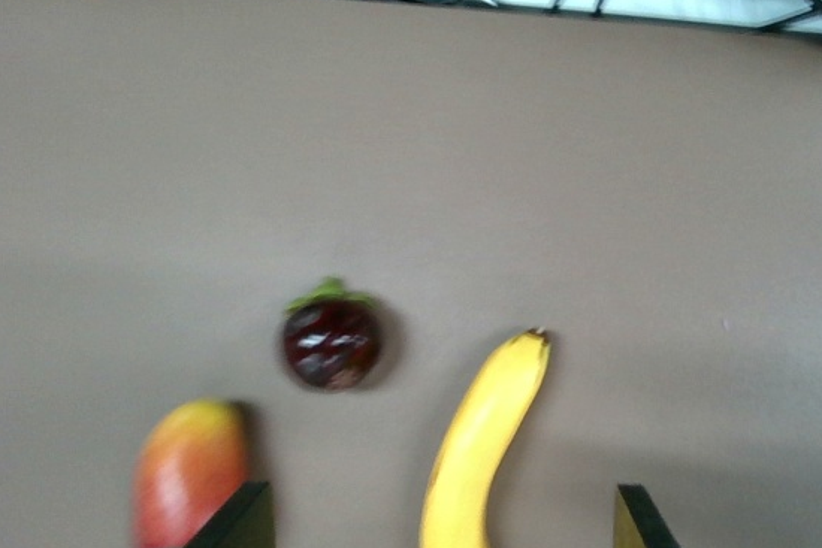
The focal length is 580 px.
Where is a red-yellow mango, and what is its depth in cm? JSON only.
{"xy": [189, 472], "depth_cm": 32.8}
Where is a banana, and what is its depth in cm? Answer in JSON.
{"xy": [477, 505], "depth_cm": 32.3}
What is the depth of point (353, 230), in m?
0.378
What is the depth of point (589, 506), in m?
0.349
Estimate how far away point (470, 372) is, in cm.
36.3
